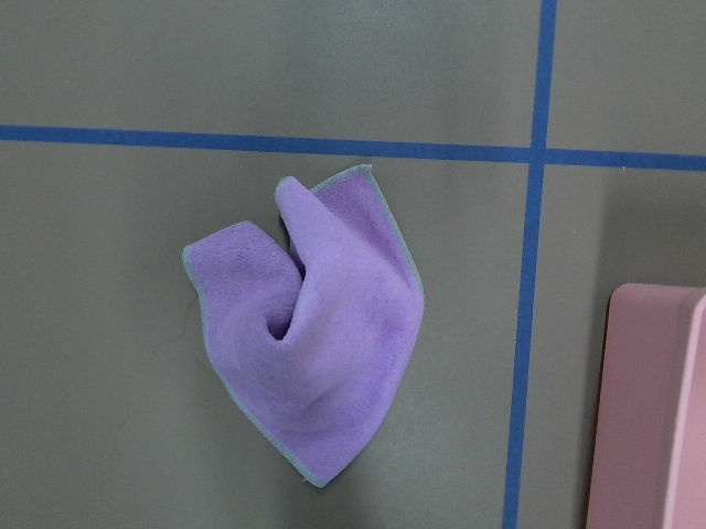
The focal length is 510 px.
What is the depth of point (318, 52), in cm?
33.3
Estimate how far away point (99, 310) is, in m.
0.349
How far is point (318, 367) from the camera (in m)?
0.283
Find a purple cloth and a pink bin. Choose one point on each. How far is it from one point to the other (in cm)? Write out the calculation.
Purple cloth: at (310, 353), depth: about 27.1 cm
Pink bin: at (648, 482), depth: about 26.7 cm
Difference across the image: about 19.0 cm
Depth difference = 27.1 - 26.7 = 0.4 cm
Distance = sqrt(difference across the image^2 + depth difference^2) = sqrt(19.0^2 + 0.4^2) = 19.0 cm
